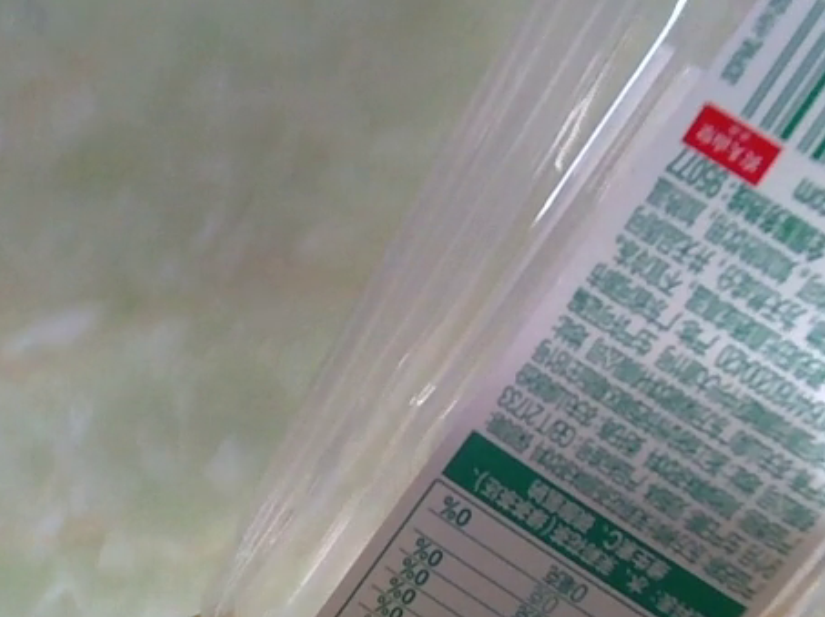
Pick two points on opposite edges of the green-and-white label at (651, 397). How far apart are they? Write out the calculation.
Real span ≈ 3.2 cm
Edges: (538, 312), (824, 528)
Span in the image = sqrt((824 - 538)^2 + (528 - 312)^2) = 358 px
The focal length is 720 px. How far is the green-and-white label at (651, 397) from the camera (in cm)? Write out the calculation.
Depth = focal length * real span / span in the image = 720 * 3.2 / 358 = 6.4 cm
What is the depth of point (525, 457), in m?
0.065
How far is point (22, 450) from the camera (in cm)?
20.5
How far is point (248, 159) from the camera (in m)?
0.202
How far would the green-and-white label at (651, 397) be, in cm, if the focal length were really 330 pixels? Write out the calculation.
Depth = focal length * real span / span in the image = 330 * 3.2 / 358 = 2.9 cm
